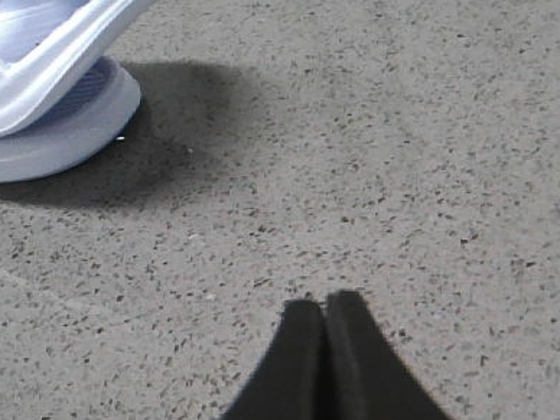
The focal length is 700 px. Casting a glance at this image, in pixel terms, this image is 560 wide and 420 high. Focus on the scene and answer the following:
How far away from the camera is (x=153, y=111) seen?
34.5 cm

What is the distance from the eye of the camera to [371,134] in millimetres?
288

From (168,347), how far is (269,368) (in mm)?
157

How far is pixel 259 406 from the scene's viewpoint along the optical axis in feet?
0.273

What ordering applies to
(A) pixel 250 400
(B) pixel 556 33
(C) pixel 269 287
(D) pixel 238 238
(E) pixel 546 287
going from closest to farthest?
(A) pixel 250 400 → (E) pixel 546 287 → (C) pixel 269 287 → (D) pixel 238 238 → (B) pixel 556 33

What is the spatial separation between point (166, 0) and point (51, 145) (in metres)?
0.160

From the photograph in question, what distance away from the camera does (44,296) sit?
277 millimetres

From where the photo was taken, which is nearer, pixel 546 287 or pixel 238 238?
pixel 546 287

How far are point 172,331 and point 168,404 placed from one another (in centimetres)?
2.7

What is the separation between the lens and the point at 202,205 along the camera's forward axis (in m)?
0.287

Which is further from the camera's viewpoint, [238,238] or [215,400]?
[238,238]

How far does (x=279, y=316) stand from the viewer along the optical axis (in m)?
0.237

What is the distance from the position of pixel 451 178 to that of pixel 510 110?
0.043 metres

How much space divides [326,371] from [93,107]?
242 mm

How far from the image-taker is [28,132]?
0.993 feet

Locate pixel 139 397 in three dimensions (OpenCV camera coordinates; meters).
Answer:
(-0.044, 0.059, 0.232)

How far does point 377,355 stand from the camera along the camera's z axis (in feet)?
0.304

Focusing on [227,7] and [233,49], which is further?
[227,7]

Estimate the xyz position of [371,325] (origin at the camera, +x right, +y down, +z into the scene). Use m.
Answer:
(0.013, 0.017, 0.102)

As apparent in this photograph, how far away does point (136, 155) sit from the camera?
0.324 meters

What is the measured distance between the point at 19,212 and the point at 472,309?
20.1 centimetres

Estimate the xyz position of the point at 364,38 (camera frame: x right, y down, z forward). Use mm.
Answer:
(41, -84, 339)

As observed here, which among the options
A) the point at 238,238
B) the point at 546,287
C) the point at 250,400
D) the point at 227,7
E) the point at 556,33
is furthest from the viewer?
the point at 227,7
